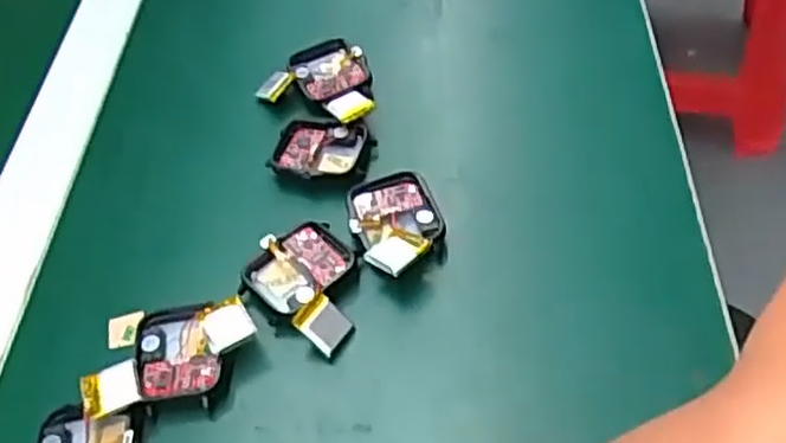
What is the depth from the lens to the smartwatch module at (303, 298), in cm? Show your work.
Opposite edges: (252, 260), (353, 330)
True size parallel to the image plane ≈ 5.2 cm
Size in pixels = sqrt((353 - 252)^2 + (330 - 260)^2) = 123 px
Focal length ≈ 800 px
Depth = focal length * true size / size in pixels = 800 * 5.2 / 123 = 33.8 cm
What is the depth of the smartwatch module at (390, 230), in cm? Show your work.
Opposite edges: (355, 185), (399, 275)
True size parallel to the image plane ≈ 4.4 cm
Size in pixels = sqrt((399 - 355)^2 + (275 - 185)^2) = 100 px
Depth = focal length * true size / size in pixels = 800 * 4.4 / 100 = 35.2 cm
